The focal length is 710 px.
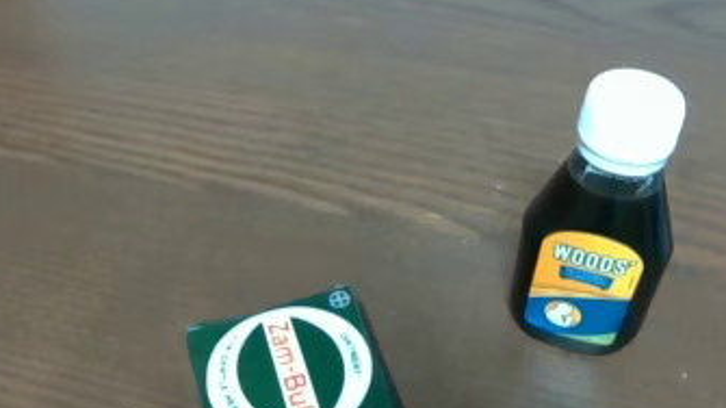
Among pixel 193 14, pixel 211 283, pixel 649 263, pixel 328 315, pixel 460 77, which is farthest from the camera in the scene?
pixel 193 14

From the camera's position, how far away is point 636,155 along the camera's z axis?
211mm

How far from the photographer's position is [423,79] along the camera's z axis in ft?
1.391

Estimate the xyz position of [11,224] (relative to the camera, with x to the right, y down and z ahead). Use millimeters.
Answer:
(-164, 10, 338)

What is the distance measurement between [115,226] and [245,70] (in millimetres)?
141

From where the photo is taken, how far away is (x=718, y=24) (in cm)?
46.9

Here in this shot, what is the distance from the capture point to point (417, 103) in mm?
405

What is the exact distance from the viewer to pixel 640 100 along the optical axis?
0.211m

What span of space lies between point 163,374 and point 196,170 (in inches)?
4.87

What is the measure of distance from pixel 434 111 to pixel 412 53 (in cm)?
6.4

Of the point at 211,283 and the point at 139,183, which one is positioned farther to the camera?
the point at 139,183

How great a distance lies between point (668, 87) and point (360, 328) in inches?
5.21

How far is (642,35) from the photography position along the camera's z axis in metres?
0.458

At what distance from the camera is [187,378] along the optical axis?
0.894ft

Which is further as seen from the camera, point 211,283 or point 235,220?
point 235,220

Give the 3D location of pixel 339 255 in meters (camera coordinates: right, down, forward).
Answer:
(-0.010, 0.023, 0.319)

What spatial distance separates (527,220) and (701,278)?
0.335 ft

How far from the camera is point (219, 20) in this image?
0.480m

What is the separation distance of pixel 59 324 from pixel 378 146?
175 millimetres

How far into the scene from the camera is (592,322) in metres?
0.261

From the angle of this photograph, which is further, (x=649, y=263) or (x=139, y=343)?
(x=139, y=343)

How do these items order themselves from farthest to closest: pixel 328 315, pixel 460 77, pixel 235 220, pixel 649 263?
pixel 460 77, pixel 235 220, pixel 328 315, pixel 649 263

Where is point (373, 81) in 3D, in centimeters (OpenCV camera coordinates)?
(0.7, -7.3, 42.3)
